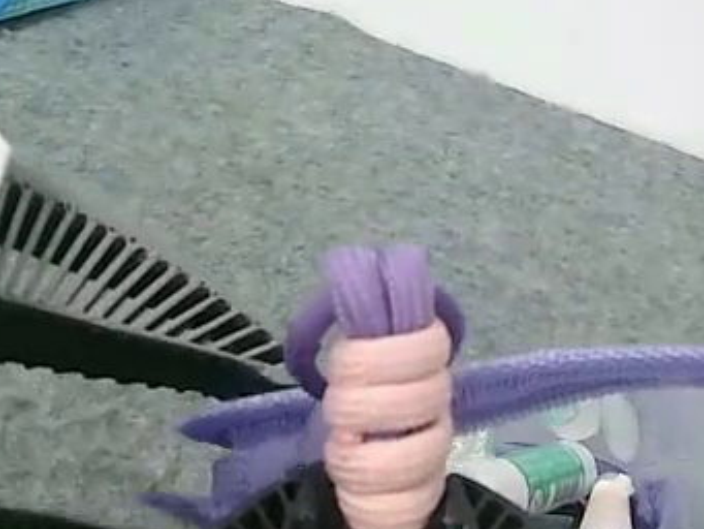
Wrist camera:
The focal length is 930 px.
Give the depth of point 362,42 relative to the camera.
Seen from the camera, point 362,42 lies at a depth of 0.589 metres.
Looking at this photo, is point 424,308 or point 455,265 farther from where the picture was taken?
Between point 424,308 and point 455,265, the greater distance from the camera belongs to point 455,265.
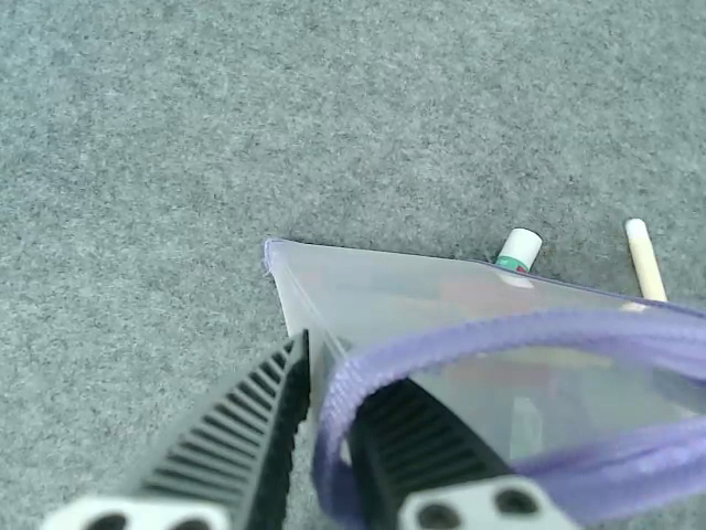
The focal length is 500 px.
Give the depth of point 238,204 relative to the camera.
Seen from the camera, point 238,204 lies at a depth of 0.303 metres.
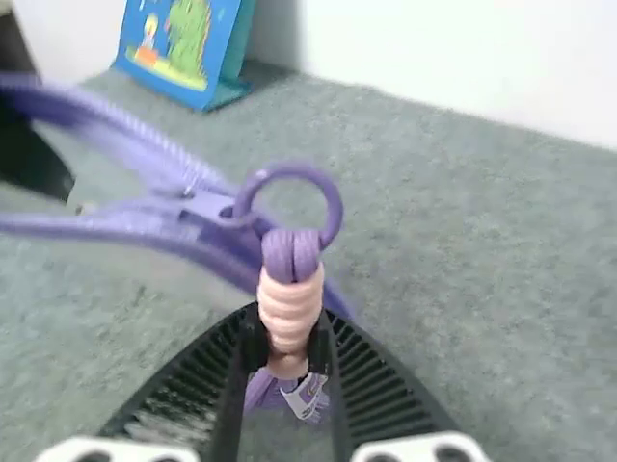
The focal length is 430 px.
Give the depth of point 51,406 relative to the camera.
Seen from the camera, point 51,406 lies at a depth of 0.268 metres.
